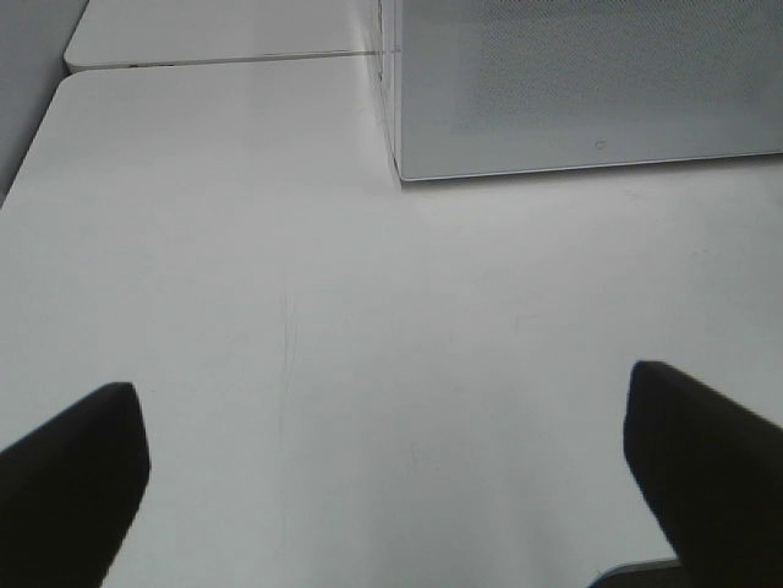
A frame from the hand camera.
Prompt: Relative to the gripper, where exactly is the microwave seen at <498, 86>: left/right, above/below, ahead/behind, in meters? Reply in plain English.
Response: 0.091 metres right, 0.037 metres up and 0.388 metres forward, relative to the hand.

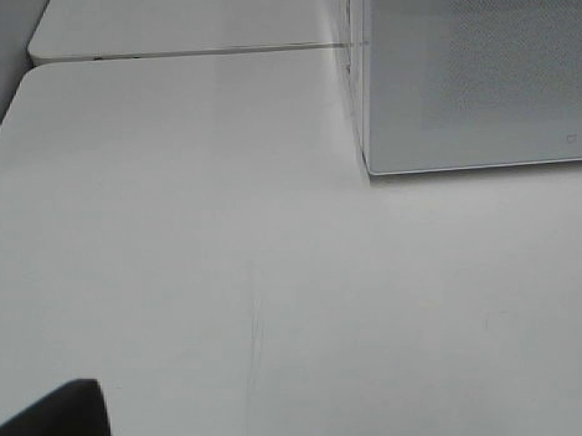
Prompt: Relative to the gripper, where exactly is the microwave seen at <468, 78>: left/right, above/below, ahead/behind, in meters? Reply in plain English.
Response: 0.091 metres right, 0.037 metres up and 0.389 metres forward, relative to the hand.

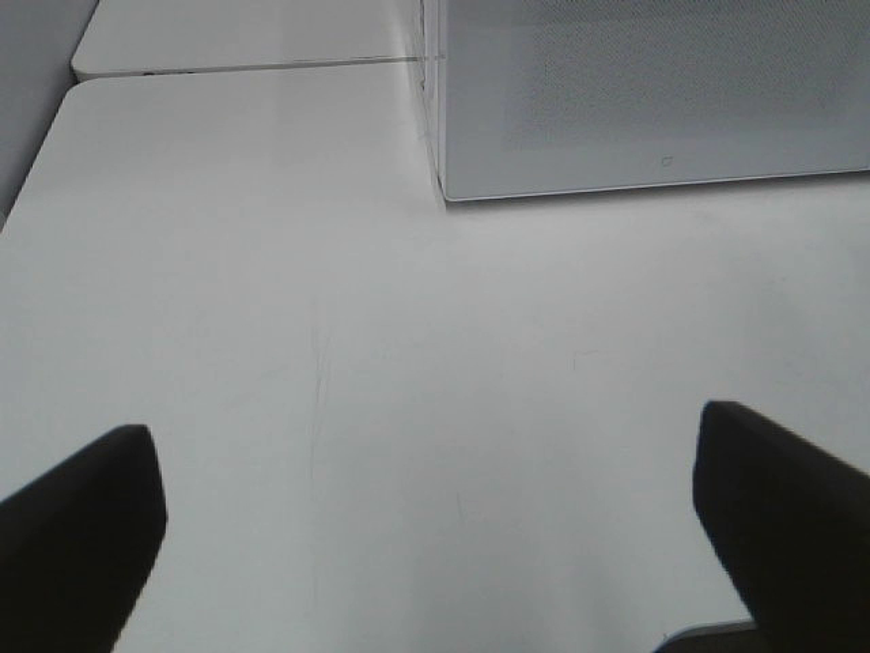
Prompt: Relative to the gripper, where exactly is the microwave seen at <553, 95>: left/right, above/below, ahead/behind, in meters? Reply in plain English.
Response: 0.091 metres right, 0.037 metres up and 0.388 metres forward, relative to the hand.

